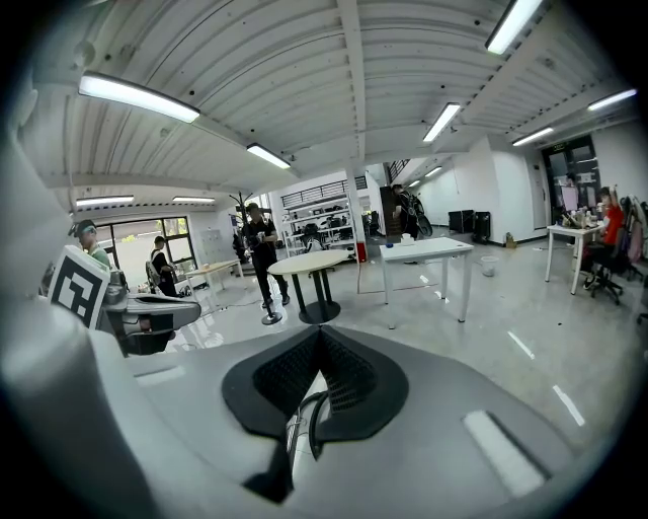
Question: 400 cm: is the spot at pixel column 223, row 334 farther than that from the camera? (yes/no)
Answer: No

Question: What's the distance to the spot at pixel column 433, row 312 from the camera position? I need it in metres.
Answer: 1.34 m

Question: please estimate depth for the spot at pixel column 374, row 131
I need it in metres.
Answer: 2.14 m

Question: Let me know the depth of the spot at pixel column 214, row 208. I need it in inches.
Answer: 198 in

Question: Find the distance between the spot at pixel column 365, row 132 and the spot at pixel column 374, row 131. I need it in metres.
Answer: 0.20 m

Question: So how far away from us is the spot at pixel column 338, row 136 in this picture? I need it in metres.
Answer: 2.31 m

